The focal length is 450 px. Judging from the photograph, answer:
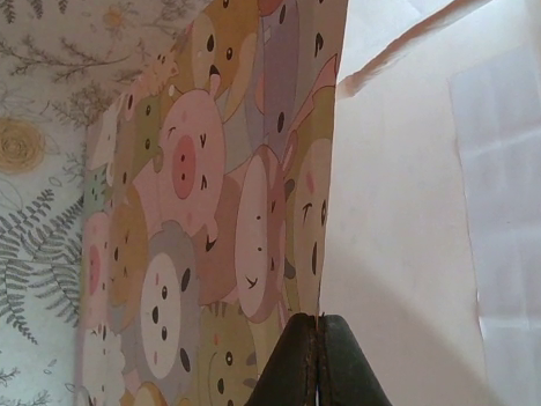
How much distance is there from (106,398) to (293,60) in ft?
0.700

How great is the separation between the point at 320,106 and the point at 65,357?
0.905 feet

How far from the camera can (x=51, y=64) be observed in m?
0.338

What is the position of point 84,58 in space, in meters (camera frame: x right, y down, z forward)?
(-0.141, -0.111, 0.350)

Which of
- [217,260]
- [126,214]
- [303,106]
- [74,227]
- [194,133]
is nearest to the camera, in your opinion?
[303,106]

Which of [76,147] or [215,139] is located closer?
[215,139]

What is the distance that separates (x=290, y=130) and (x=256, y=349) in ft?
0.204

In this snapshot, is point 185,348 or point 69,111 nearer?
point 185,348

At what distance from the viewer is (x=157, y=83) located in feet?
0.699

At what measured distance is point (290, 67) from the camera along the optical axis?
0.120 m

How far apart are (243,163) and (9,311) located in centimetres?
23.0

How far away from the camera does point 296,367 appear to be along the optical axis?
7.0 centimetres

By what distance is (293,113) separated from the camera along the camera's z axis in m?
0.116

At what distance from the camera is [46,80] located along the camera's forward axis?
334mm

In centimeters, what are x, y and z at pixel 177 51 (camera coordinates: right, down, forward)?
(-4.0, -6.6, 19.6)

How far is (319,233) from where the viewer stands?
9.8 cm

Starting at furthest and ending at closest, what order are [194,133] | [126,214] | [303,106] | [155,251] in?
[126,214] > [155,251] > [194,133] > [303,106]

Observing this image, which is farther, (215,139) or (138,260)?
(138,260)

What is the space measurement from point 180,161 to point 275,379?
0.431ft

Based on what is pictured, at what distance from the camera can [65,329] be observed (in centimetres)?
30.8

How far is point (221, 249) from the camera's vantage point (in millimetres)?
152

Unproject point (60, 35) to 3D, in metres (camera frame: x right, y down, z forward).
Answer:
(-0.158, -0.127, 0.345)

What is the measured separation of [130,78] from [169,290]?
0.233m
